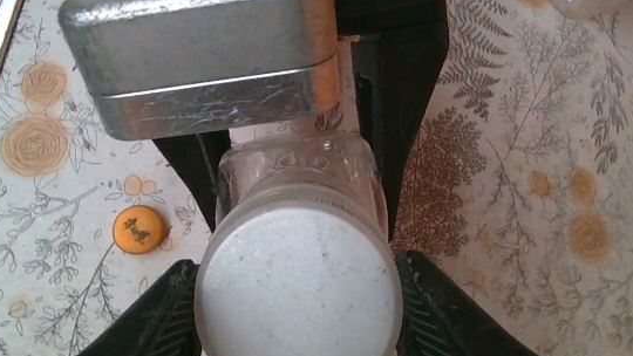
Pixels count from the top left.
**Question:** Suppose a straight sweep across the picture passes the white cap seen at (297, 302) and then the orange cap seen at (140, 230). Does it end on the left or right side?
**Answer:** left

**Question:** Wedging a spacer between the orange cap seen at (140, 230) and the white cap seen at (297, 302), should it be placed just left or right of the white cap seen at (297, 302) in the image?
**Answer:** left

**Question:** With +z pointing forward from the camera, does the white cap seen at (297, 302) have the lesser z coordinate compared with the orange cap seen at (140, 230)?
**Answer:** yes

